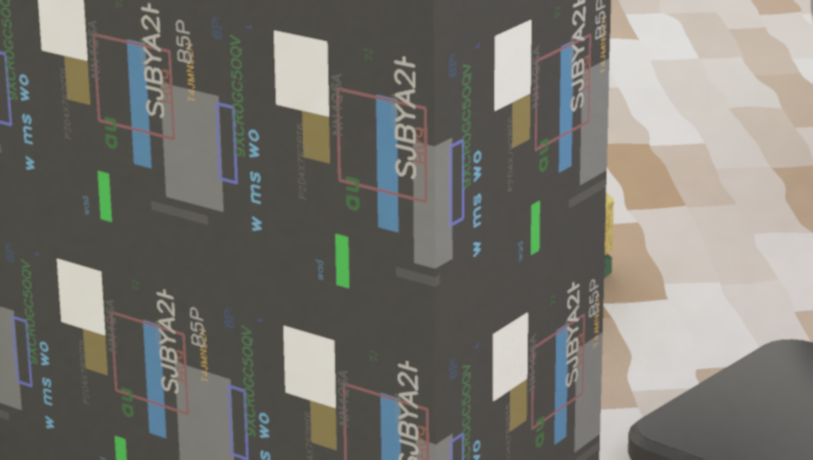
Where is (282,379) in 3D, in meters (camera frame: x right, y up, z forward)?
(-0.023, -0.028, 0.435)

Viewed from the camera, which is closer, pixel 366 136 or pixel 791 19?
pixel 366 136

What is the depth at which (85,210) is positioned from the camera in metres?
0.452

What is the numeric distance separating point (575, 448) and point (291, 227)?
0.269ft

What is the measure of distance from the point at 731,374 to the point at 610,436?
0.119 feet

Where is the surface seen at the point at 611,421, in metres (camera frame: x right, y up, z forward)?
(0.050, -0.047, 0.562)

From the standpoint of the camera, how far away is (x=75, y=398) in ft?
1.547

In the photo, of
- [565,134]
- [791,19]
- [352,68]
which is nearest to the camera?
[352,68]

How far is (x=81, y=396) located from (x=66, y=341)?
1.2 centimetres

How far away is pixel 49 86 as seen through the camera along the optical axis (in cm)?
44.7

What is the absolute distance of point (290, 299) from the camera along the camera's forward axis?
42.7 centimetres

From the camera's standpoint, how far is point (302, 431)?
436 mm

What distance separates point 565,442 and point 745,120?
325 millimetres

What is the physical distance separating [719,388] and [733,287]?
0.081 meters

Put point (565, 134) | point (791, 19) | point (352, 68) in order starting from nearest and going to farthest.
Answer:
1. point (352, 68)
2. point (565, 134)
3. point (791, 19)

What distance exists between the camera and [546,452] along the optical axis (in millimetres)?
453

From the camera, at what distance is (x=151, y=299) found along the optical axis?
1.473ft

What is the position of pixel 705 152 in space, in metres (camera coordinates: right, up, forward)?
(0.095, 0.025, 0.735)

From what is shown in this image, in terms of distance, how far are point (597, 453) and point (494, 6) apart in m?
0.112

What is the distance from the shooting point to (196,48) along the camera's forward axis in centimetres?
42.1

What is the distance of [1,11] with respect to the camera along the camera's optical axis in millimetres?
448
